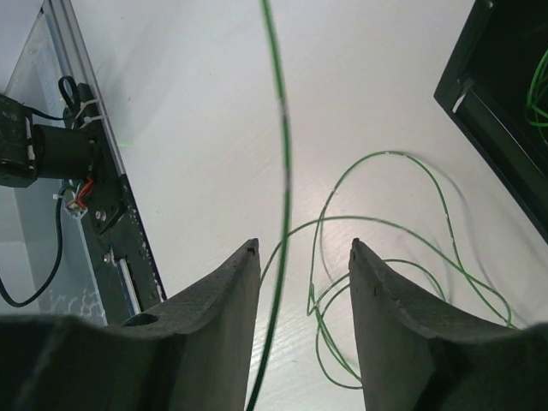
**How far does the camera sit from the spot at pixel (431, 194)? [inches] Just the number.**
8.7

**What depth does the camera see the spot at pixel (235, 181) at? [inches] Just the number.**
13.1

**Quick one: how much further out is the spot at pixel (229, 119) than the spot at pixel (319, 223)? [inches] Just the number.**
2.5

